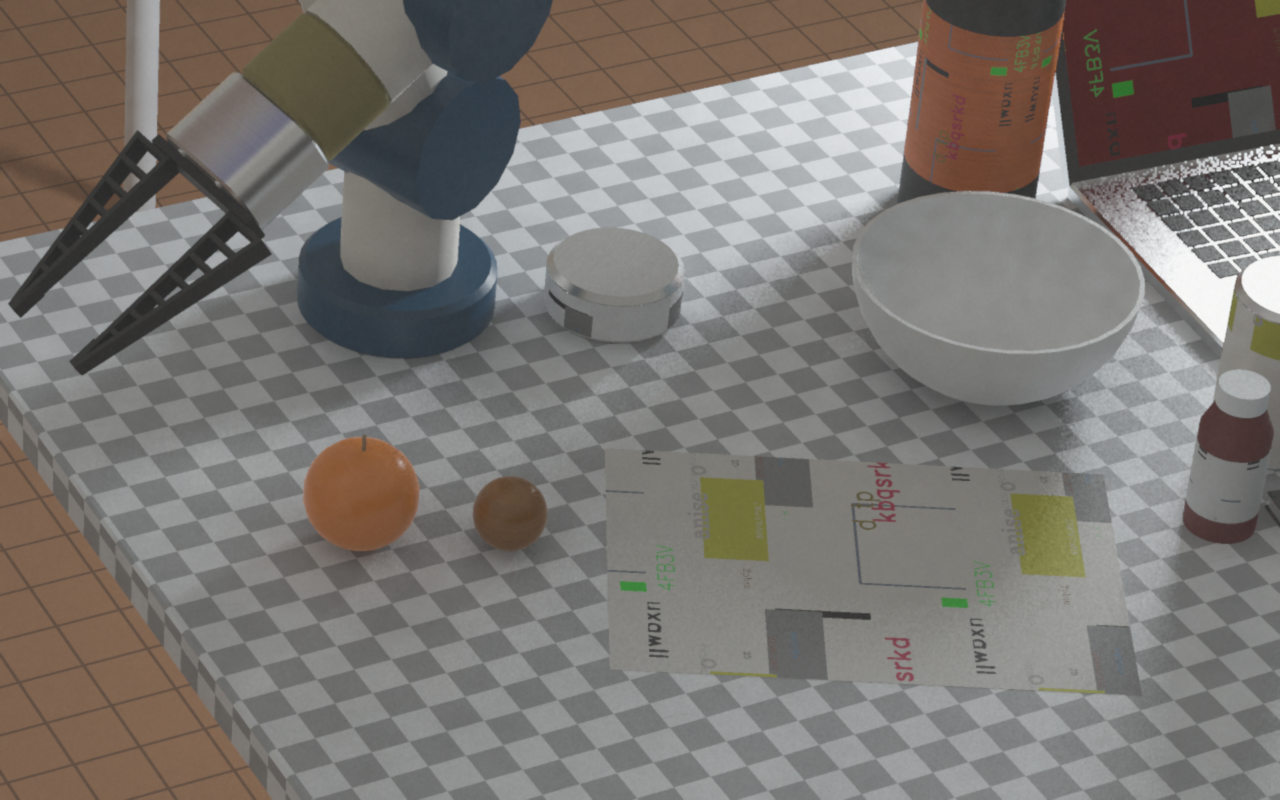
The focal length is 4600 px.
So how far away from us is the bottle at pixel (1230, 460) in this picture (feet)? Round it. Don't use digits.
Nine feet.
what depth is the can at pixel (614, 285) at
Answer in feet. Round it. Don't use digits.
Nine feet.
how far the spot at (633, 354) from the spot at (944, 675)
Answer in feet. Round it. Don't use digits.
One foot.
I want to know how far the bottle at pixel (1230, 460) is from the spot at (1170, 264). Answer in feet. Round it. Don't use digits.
One foot.
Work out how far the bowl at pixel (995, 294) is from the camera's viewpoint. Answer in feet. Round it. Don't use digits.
Nine feet.
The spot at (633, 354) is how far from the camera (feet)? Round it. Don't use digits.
Nine feet.
